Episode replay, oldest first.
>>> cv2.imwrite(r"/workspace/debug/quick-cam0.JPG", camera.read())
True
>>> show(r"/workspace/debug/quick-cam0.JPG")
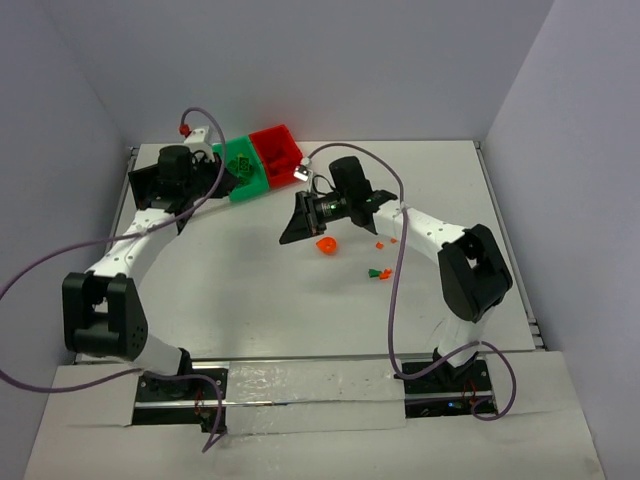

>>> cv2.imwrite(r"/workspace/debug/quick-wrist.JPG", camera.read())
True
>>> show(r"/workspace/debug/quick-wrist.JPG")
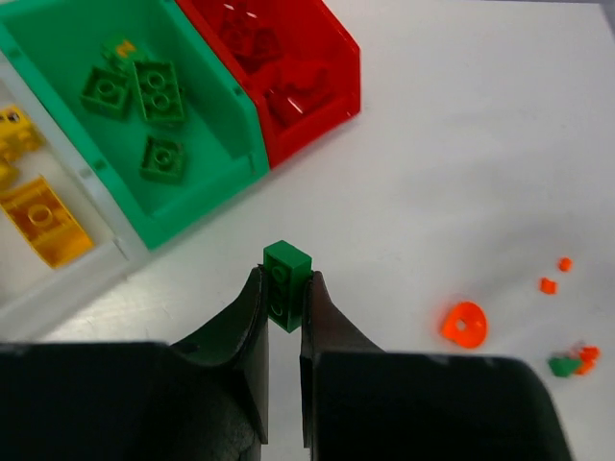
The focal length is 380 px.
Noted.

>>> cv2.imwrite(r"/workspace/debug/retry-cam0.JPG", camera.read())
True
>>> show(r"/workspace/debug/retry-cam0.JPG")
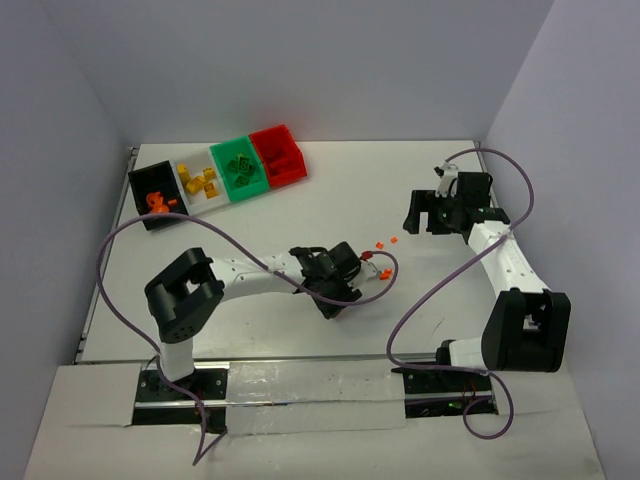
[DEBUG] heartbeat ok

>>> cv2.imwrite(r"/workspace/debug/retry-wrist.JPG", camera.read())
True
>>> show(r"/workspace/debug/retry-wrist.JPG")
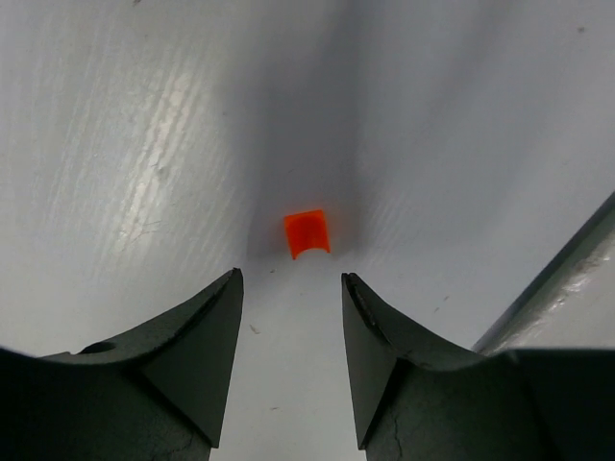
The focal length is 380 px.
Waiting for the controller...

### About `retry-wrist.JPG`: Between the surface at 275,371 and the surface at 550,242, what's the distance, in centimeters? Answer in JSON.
{"estimate_cm": 14.5}

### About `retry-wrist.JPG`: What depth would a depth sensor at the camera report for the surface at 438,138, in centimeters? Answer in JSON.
{"estimate_cm": 14.2}

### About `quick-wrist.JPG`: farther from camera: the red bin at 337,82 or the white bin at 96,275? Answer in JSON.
{"estimate": "red bin"}

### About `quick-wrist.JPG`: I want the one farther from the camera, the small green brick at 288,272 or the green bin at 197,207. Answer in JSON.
{"estimate": "green bin"}

